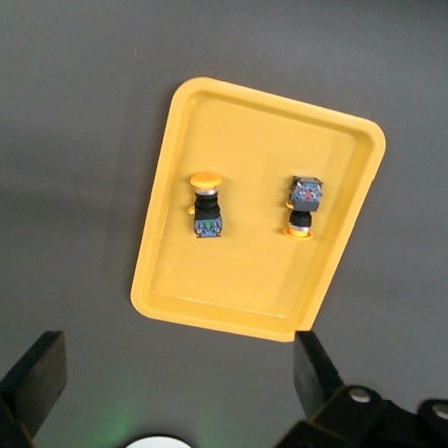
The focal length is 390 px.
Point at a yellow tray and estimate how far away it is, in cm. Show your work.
Location: (254, 281)
Opposite edges: (226, 331), (285, 97)
Span in the image = √((285 - 226)² + (331 - 97)²) = 241 px
True span ≈ 33.1 cm
Depth = focal length · true span / span in the image = 390 · 33.1 / 241 = 53.6 cm
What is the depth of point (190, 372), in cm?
62.2
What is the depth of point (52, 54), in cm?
45.2
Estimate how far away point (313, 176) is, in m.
0.511
